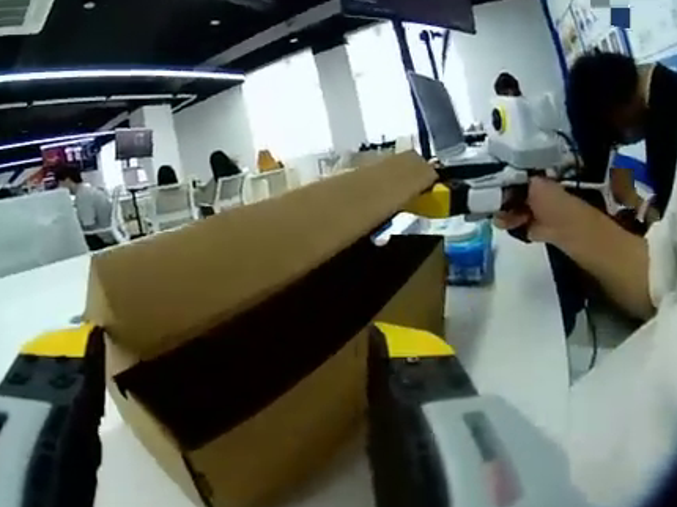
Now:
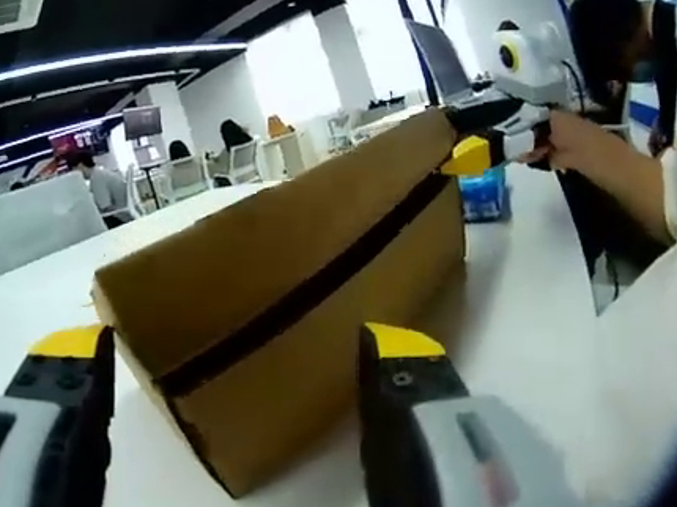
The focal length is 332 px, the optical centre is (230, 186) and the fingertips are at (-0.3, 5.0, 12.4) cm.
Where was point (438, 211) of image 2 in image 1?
[426, 270]
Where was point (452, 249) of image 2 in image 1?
[434, 305]
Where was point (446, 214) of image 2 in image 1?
[432, 274]
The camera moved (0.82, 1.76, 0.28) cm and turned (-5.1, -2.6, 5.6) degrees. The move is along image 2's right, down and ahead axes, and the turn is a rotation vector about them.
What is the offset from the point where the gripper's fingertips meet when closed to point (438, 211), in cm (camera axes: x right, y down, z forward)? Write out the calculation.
Same point in image 1: (426, 270)
Lens distortion: too large to triangulate
Depth by eye ≈ 22.3 cm
Right of the camera ≈ 16.3 cm
Down from the camera ≈ 2.0 cm
From the fingertips = (right, down, depth) − fingertips = (16.3, 2.0, 22.3) − (-0.3, 5.0, 12.4) = (16.6, -3.0, 9.9) cm
Between the fingers? no
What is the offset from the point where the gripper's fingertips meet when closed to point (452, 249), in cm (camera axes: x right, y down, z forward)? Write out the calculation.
Same point in image 1: (434, 305)
Lens distortion: too large to triangulate
Depth by eye ≈ 24.9 cm
Right of the camera ≈ 20.1 cm
Down from the camera ≈ 5.7 cm
From the fingertips = (right, down, depth) − fingertips = (20.1, 5.7, 24.9) − (-0.3, 5.0, 12.4) = (20.4, 0.7, 12.5) cm
Between the fingers? no
